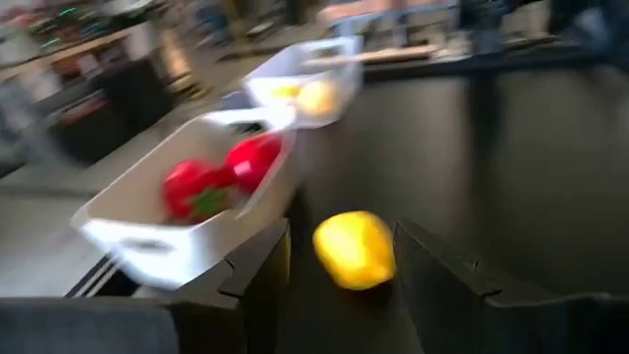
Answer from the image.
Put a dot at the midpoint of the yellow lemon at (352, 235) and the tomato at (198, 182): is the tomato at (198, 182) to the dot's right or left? left
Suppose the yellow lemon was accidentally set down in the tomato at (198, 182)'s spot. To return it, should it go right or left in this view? right
